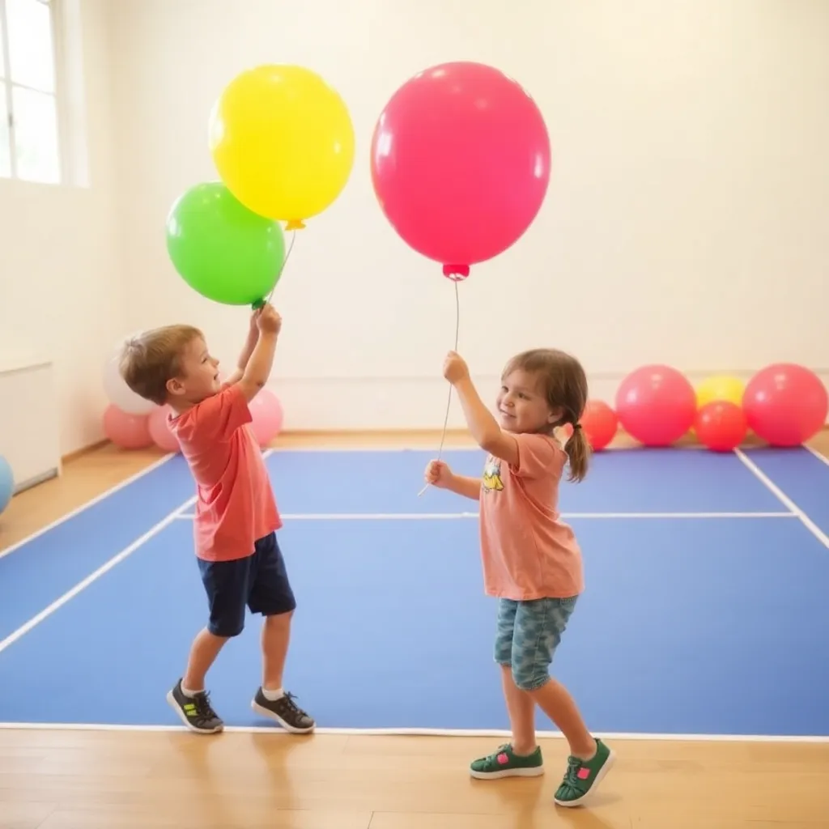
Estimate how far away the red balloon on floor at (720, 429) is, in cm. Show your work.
Edges: (693, 426), (748, 426)
Actual size: about 31.2 cm
Apparent size = 748 - 693 = 55 px
Focal length: about 960 px
Distance from the camera = focal length * actual size / apparent size = 960 * 31.2 / 55 = 544.6 cm
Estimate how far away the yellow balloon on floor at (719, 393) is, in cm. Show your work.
Edges: (694, 391), (744, 389)
Actual size: about 30.2 cm
Apparent size = sqrt((744 - 694)^2 + (391 - 389)^2) = 50 px
Distance from the camera = focal length * actual size / apparent size = 960 * 30.2 / 50 = 579.8 cm
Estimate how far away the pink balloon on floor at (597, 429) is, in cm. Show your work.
Edges: (598, 400), (598, 451)
Actual size: about 29.9 cm
Apparent size = 451 - 400 = 51 px
Distance from the camera = focal length * actual size / apparent size = 960 * 29.9 / 51 = 562.8 cm
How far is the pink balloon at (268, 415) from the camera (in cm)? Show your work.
Edges: (262, 388), (270, 446)
Actual size: about 35.9 cm
Apparent size = sqrt((270 - 262)^2 + (446 - 388)^2) = 59 px
Distance from the camera = focal length * actual size / apparent size = 960 * 35.9 / 59 = 584.1 cm
